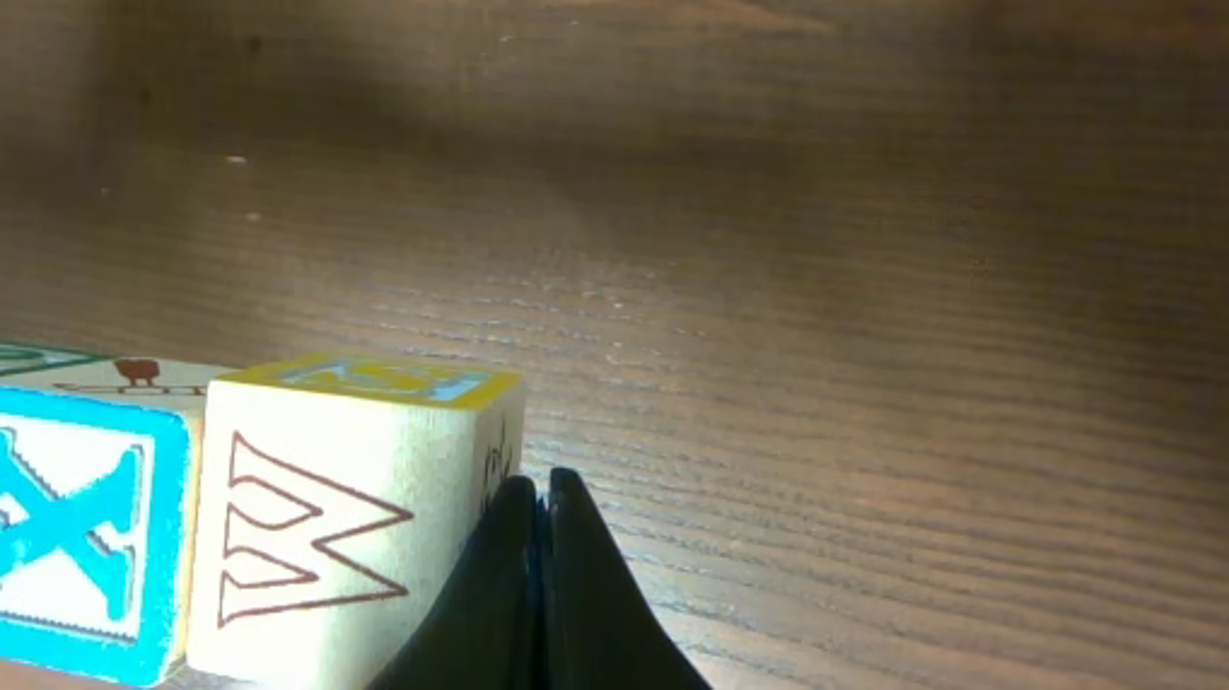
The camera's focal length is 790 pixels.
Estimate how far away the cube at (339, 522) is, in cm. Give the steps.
Actual size: about 3.0 cm
Opposite edges: (198, 511), (467, 533)
Size in the image = sqrt((467 - 198)^2 + (533 - 511)^2) = 270 px
Distance from the camera = focal length * actual size / size in the image = 790 * 3.0 / 270 = 8.8 cm
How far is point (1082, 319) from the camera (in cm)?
18.5
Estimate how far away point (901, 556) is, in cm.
18.6
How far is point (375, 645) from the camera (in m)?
0.081
